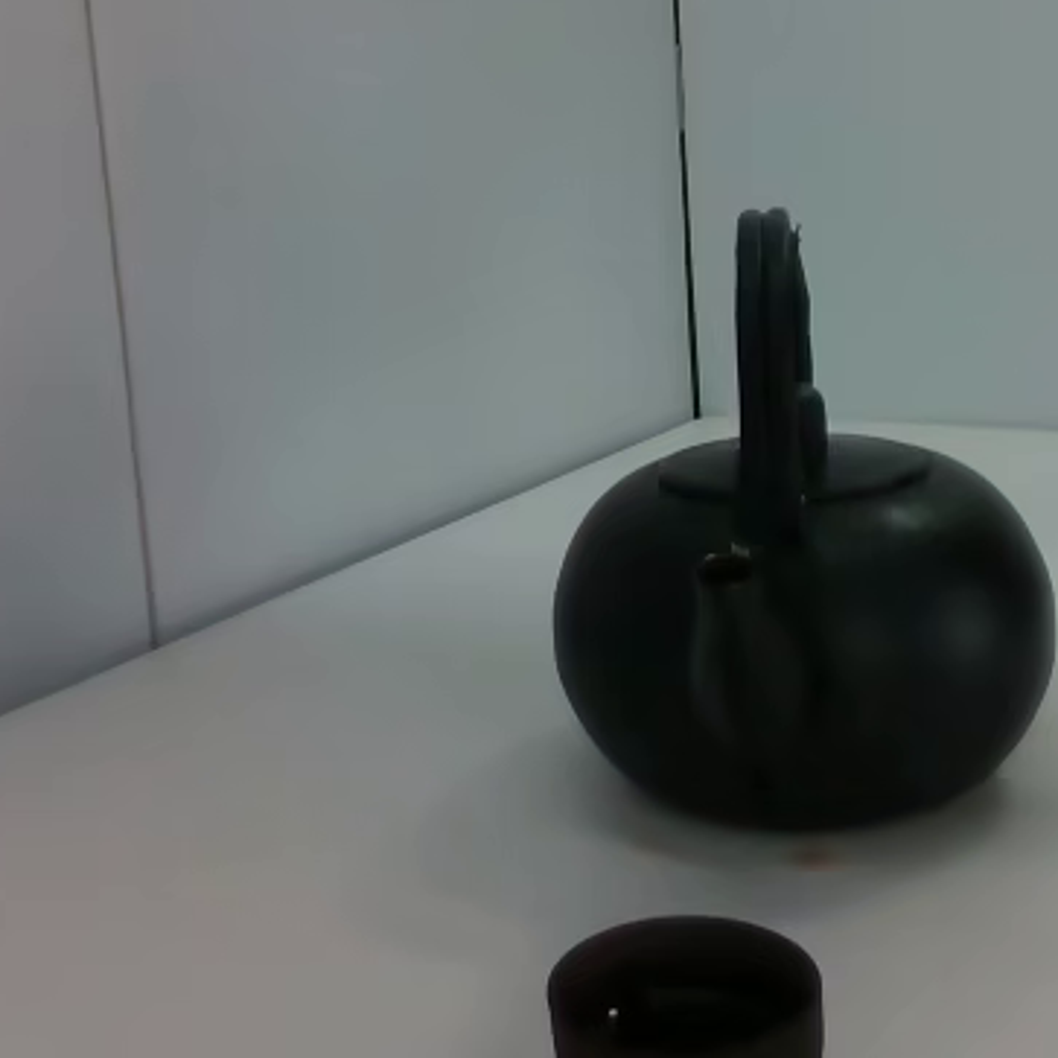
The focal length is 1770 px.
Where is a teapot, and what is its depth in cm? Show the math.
Position in the image: (808, 654)
Endpoints: (579, 718), (924, 450)
Size in pixels = sqrt((924 - 579)^2 + (718 - 450)^2) = 437 px
True size ≈ 11.6 cm
Distance = focal length * true size / size in pixels = 1770 * 11.6 / 437 = 47.0 cm
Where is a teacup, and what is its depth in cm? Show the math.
Position in the image: (686, 1006)
Endpoints: (549, 986), (820, 986)
Size in pixels = 820 - 549 = 271 px
True size ≈ 5.1 cm
Distance = focal length * true size / size in pixels = 1770 * 5.1 / 271 = 33.3 cm
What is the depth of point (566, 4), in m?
0.850
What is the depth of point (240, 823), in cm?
49.4
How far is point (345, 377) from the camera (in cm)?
73.9
